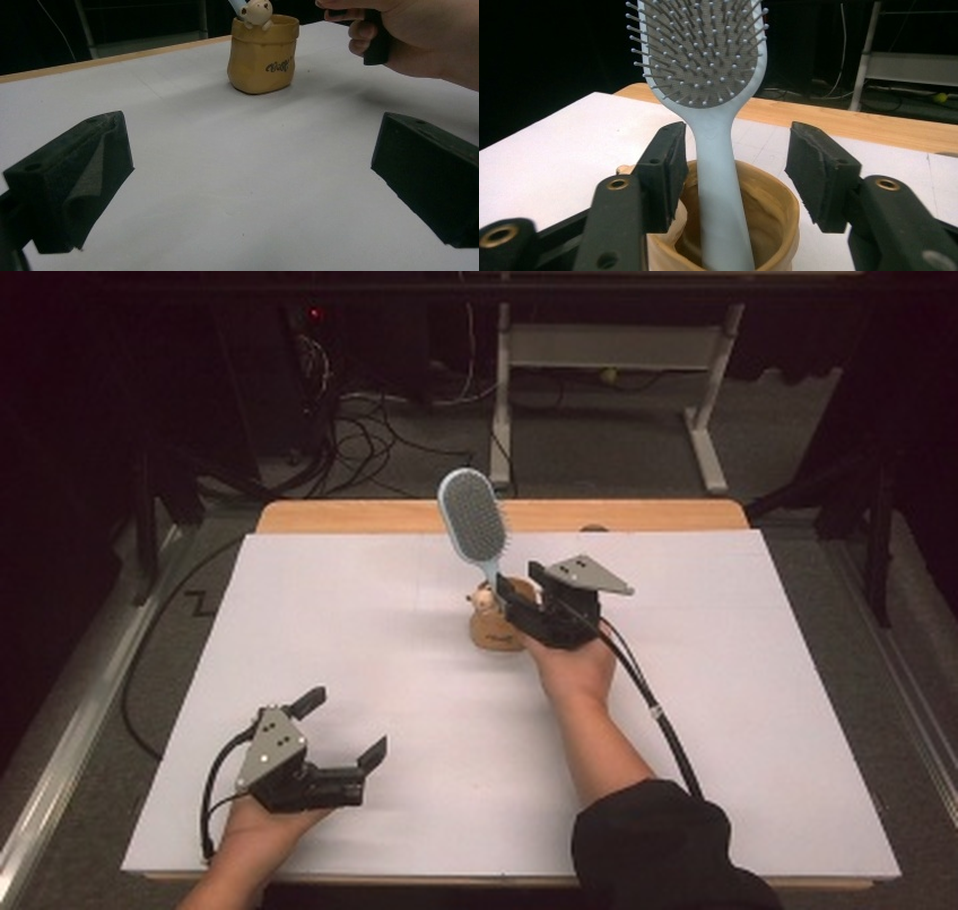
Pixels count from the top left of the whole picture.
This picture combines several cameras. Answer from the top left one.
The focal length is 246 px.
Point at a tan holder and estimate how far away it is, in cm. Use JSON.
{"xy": [262, 53], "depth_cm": 26.6}
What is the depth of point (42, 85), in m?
0.310
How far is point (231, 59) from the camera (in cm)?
29.3
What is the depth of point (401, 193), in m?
0.080
